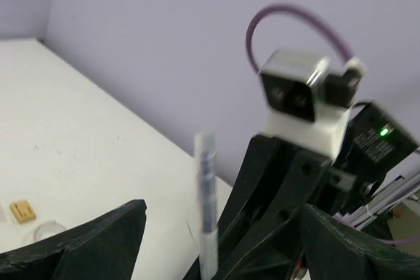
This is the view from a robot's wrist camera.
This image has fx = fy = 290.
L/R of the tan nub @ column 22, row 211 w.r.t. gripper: left
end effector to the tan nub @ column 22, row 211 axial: 14.7 cm
